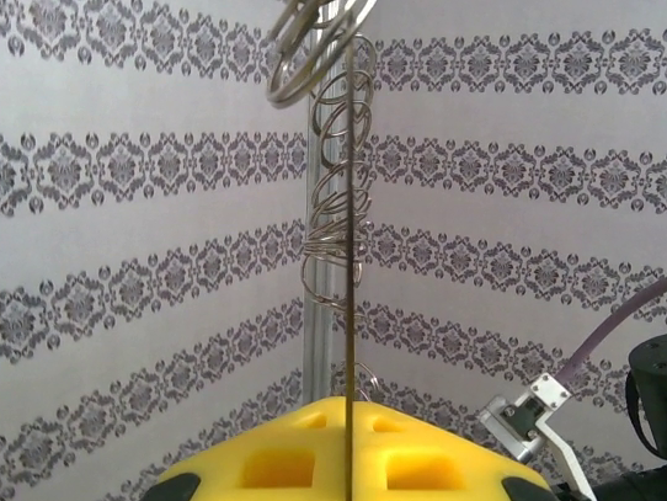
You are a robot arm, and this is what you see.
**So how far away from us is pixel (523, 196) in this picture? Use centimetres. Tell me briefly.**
Pixel (523, 196) has a depth from the camera of 63.9 centimetres.

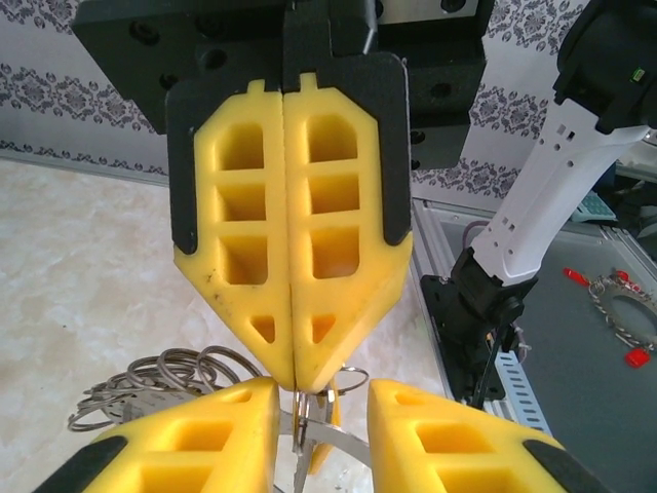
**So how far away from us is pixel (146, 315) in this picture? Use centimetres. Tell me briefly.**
Pixel (146, 315) has a depth from the camera of 47.1 centimetres.

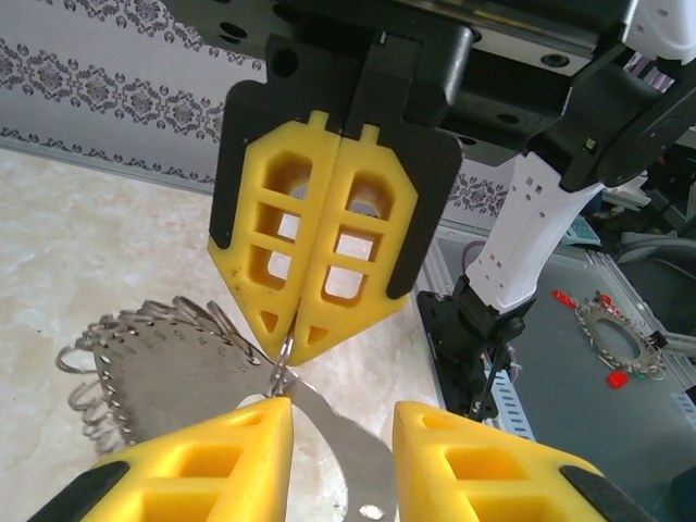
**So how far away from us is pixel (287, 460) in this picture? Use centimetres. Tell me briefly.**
Pixel (287, 460) has a depth from the camera of 9.0 centimetres.

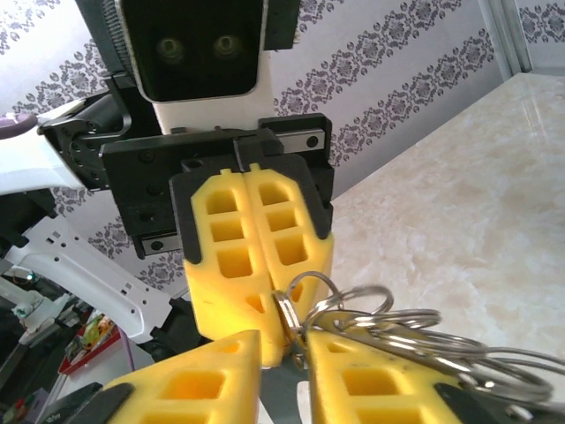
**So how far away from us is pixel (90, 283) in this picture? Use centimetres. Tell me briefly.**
Pixel (90, 283) has a depth from the camera of 42.6 centimetres.

